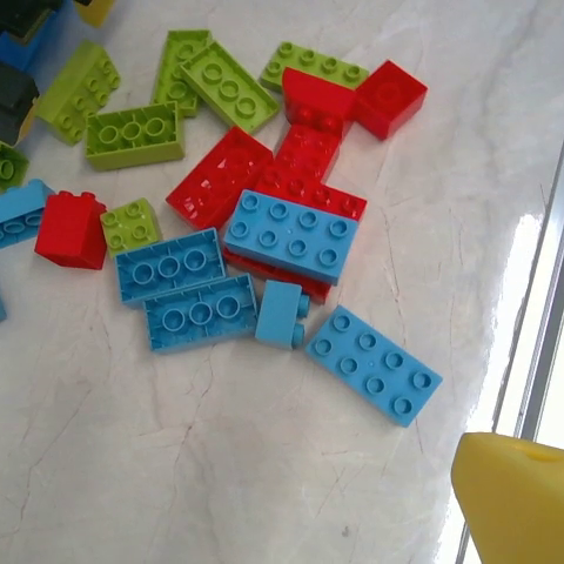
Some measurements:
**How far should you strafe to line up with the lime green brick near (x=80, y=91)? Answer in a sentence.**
My estimate is 0.095 m left.

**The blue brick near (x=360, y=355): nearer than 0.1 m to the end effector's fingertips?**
no

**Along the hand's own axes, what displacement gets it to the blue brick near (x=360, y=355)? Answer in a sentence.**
You'd move 0.073 m right, 0.066 m down and 0.131 m forward.

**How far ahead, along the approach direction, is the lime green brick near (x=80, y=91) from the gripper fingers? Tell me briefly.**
Around 0.273 m to go.

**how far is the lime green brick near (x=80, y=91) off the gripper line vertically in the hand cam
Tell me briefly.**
Should be 0.053 m up.

